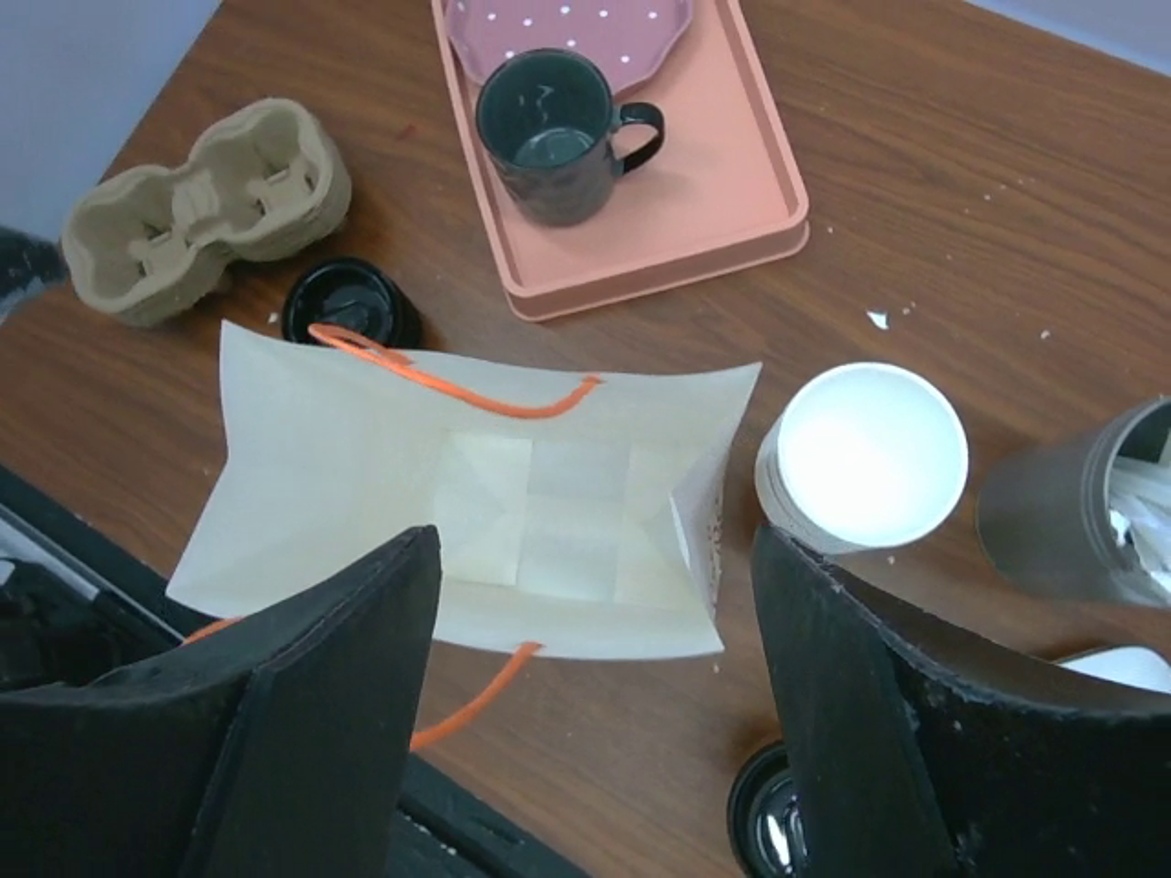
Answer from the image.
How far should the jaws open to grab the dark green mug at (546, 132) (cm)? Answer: Approximately 10.6 cm.
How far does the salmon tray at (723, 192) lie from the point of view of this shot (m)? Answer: Approximately 0.536 m.
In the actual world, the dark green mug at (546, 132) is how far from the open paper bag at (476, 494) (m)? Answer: Approximately 0.271 m.
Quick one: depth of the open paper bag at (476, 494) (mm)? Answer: Approximately 535 mm.
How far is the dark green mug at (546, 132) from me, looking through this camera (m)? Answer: Approximately 0.525 m.
